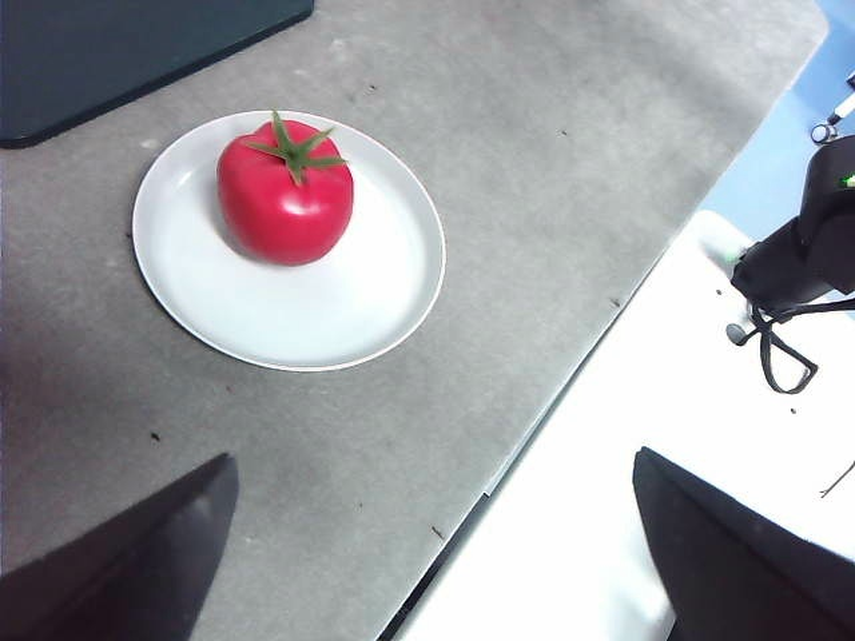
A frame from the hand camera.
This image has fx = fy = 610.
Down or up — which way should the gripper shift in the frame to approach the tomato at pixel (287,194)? up
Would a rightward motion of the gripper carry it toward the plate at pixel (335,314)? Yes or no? no
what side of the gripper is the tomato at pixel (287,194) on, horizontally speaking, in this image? left
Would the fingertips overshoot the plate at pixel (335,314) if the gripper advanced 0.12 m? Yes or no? no
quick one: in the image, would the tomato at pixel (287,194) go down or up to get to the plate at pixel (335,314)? down
